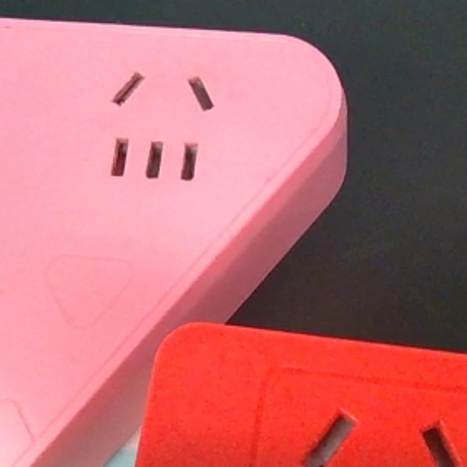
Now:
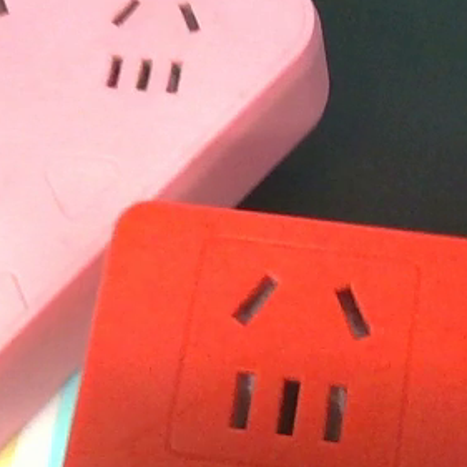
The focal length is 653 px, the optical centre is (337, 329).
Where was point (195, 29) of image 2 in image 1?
[208, 106]
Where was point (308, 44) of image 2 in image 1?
[336, 120]
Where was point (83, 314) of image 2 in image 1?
[94, 436]
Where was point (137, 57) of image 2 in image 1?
[144, 140]
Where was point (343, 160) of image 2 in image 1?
[353, 226]
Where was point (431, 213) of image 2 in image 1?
[451, 280]
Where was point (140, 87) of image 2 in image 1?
[150, 174]
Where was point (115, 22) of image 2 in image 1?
[116, 101]
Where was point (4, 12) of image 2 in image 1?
out of view
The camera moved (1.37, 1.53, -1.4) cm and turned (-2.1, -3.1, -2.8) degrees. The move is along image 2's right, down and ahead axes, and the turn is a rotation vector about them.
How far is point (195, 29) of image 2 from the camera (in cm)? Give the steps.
Match in image 1: (208, 106)
Lens distortion: small
Corrected for the turn = (208, 106) rotated by (2.1, 3.1, 2.8) degrees = (255, 76)
Shift in x = 255 − 195 = 60 px
Pixels from centre = 255 − 337 = -82 px
Depth = (focal length × move right − pixels from centre × move ahead) ÷ shift = (653 × 1.37 − (-82) × (-1.4)) ÷ 60 = (894.61 − 114.8) ÷ 60 = 779.81 ÷ 60 = 13.0 cm
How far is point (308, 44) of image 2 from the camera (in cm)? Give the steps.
Match in image 1: (336, 120)
Lens distortion: small
Corrected for the turn = (336, 120) rotated by (2.1, 3.1, 2.8) degrees = (383, 94)
Shift in x = 383 − 308 = 75 px
Pixels from centre = 383 − 337 = 46 px
Depth = (focal length × move right − pixels from centre × move ahead) ÷ shift = (653 × 1.37 − 46 × (-1.4)) ÷ 75 = (894.61 − (-64.4)) ÷ 75 = 959.01 ÷ 75 = 12.8 cm
